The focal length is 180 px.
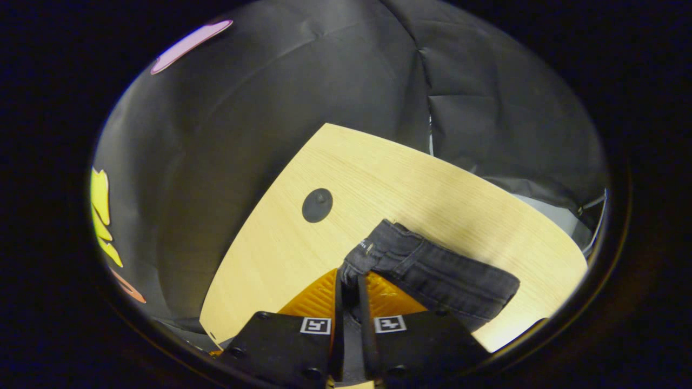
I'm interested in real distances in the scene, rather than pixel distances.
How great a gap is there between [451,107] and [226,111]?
67.4 centimetres

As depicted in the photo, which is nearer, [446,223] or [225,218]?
[446,223]

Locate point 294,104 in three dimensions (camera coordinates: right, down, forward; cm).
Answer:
(-10.3, -21.0, 27.9)

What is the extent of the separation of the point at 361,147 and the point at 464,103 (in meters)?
0.508

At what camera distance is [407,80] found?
14.22 inches

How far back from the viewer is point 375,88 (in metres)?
0.341

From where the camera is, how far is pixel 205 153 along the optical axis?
0.217 meters

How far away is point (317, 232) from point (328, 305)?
0.164m

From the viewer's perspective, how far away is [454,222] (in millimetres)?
158

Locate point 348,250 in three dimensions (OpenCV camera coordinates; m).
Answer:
(0.002, 0.074, 0.208)

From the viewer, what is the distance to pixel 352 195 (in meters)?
0.240

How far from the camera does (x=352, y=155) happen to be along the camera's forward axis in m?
0.273

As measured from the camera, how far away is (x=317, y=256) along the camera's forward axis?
0.227 m

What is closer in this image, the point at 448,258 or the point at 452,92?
the point at 448,258

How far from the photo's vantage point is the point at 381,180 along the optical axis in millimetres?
226

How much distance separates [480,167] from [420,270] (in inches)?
32.98

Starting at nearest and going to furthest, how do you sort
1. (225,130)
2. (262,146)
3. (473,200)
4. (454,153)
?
(473,200)
(225,130)
(262,146)
(454,153)

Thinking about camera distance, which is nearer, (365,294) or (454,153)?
(365,294)

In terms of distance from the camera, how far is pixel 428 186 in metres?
0.190

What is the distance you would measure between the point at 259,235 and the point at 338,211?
19.2 centimetres

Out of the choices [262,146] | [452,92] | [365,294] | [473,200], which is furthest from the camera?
[452,92]

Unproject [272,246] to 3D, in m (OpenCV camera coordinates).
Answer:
(-0.134, 0.096, 0.281)

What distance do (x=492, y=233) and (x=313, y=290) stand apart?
18.0 centimetres
